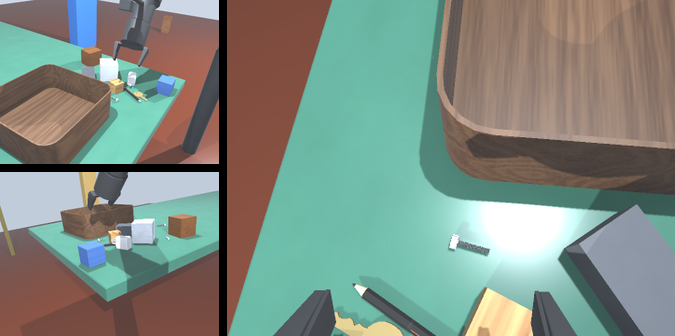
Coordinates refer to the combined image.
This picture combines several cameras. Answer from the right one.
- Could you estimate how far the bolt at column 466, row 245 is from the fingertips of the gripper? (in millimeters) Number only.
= 109
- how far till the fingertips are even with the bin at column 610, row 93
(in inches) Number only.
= 6.9
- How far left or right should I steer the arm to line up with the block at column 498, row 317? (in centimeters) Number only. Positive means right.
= +2.8
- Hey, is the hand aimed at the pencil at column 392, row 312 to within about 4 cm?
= no
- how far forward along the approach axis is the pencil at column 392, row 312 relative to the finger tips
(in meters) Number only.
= 0.071
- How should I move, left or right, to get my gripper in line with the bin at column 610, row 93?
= right
